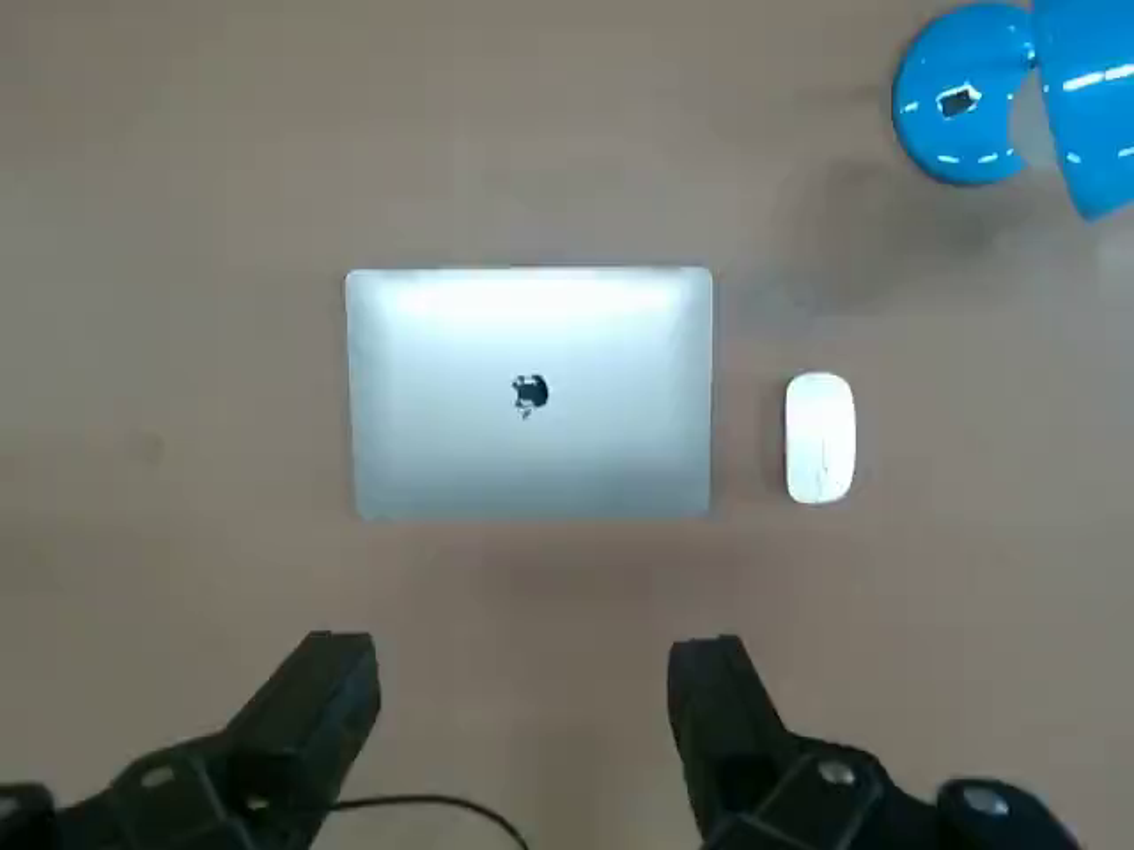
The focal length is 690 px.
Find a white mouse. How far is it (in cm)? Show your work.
Location: (819, 440)
Opposite edges: (820, 372), (820, 503)
Apparent size = 503 - 372 = 131 px
Actual size: about 11.3 cm
Depth = focal length * actual size / apparent size = 690 * 11.3 / 131 = 59.5 cm
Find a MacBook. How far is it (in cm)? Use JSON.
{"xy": [530, 395], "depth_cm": 57.9}
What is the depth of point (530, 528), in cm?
60.0
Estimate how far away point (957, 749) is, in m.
0.634
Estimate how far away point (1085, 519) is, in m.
0.608
